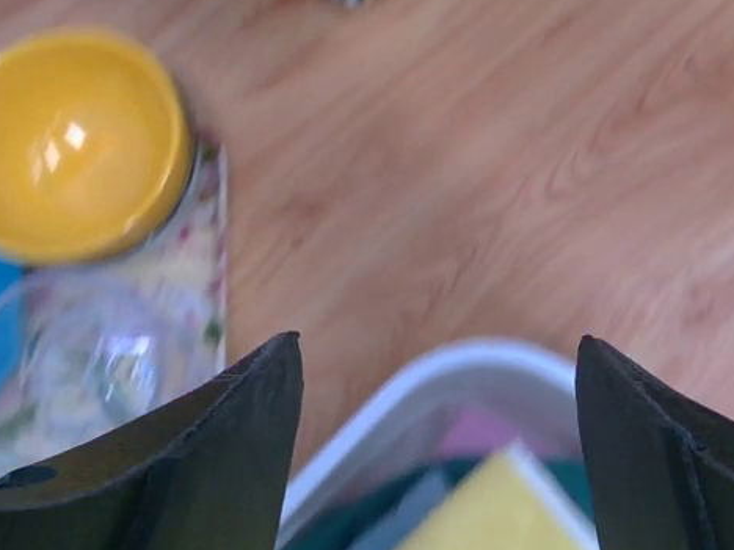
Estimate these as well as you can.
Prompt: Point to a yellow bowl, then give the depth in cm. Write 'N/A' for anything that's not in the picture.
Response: (61, 144), 35.4 cm

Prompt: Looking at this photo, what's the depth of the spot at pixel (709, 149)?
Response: 36.7 cm

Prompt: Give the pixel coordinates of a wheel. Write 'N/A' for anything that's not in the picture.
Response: N/A

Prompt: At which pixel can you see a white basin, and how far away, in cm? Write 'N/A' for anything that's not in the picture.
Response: (457, 375), 29.4 cm

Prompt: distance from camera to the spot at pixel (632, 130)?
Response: 37.4 cm

